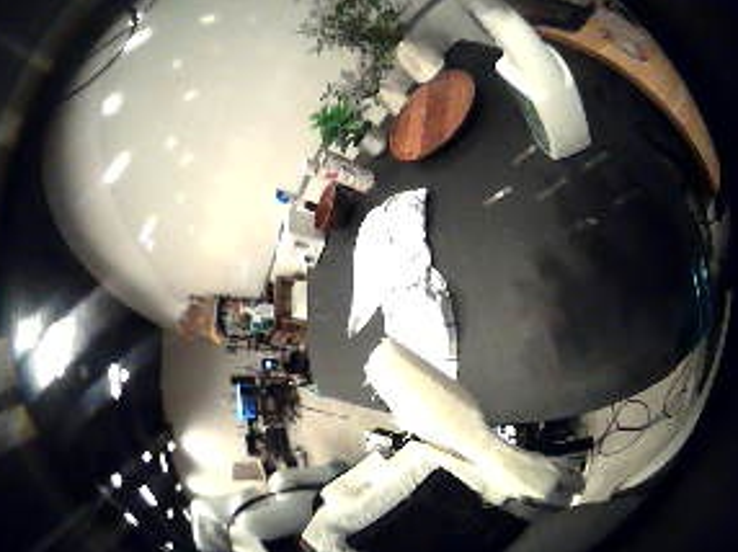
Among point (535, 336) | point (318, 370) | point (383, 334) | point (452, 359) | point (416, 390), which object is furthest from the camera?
point (318, 370)

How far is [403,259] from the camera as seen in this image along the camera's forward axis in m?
0.359

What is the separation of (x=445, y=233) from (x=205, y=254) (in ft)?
5.601

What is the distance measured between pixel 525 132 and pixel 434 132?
18.4 centimetres

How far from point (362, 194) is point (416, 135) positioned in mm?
285

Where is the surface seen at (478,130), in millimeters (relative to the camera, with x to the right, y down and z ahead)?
(203, -269, 268)

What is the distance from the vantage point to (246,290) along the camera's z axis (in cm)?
188.1

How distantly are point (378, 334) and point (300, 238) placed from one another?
533 mm

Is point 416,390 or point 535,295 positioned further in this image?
point 535,295

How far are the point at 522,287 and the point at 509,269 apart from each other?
3.0 centimetres

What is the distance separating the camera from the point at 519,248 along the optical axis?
211 mm

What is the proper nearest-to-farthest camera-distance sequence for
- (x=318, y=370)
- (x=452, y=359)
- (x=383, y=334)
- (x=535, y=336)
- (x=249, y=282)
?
(x=535, y=336), (x=452, y=359), (x=383, y=334), (x=318, y=370), (x=249, y=282)

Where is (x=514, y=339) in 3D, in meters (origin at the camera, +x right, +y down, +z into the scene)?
(0.182, 0.083, 0.202)

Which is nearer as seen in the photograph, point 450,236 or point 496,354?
point 496,354

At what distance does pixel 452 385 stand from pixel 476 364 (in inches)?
7.90

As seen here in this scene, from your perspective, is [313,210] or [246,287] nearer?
[313,210]

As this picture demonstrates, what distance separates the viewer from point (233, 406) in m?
3.446

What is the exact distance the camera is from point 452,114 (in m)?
0.283

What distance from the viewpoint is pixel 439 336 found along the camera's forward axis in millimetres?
271

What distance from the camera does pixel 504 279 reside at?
8.91 inches

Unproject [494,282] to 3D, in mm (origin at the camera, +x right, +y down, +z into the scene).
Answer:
(172, 11, 238)

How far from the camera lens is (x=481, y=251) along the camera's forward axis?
261mm

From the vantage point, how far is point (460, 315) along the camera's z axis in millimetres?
277
